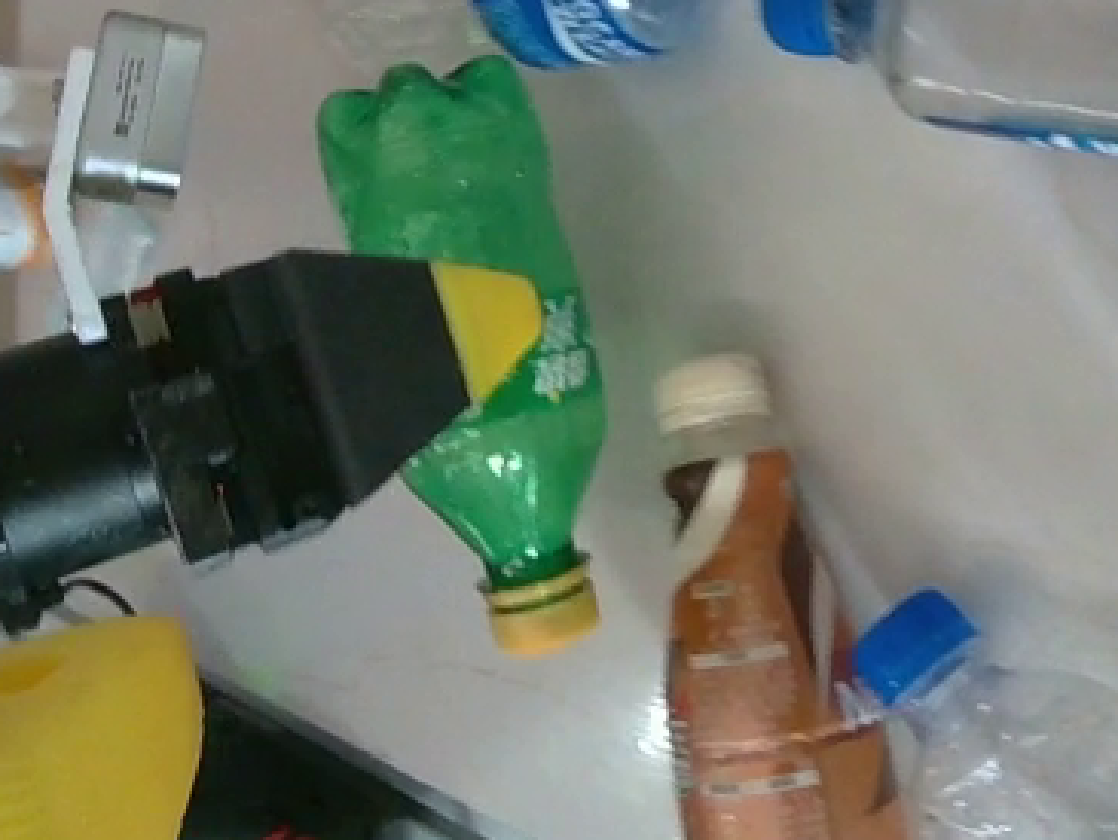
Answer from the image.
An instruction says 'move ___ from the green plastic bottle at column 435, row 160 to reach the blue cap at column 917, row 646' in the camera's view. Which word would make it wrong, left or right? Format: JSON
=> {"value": "left"}
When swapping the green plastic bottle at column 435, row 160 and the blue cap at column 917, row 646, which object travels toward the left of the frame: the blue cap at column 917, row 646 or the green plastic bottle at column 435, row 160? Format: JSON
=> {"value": "the blue cap"}
